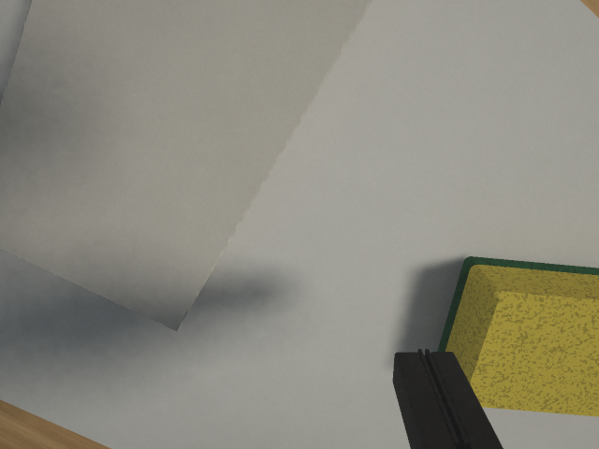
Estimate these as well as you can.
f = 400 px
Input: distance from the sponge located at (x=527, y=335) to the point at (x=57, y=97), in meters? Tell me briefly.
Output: distance from the sponge located at (x=527, y=335) to the point at (x=57, y=97) is roughly 0.182 meters
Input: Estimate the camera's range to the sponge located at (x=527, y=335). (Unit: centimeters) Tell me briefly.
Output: Seen from the camera, the sponge located at (x=527, y=335) lies at a depth of 14.8 centimeters.
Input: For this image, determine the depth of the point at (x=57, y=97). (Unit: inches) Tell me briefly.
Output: The point at (x=57, y=97) has a depth from the camera of 4.9 inches.
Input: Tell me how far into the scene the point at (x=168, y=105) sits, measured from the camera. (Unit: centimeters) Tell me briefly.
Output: From the viewpoint of this photo, the point at (x=168, y=105) is 12.5 centimeters away.
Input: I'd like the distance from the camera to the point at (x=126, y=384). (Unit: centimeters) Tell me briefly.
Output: The depth of the point at (x=126, y=384) is 20.0 centimeters.
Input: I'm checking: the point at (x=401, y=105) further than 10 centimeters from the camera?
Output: Yes.
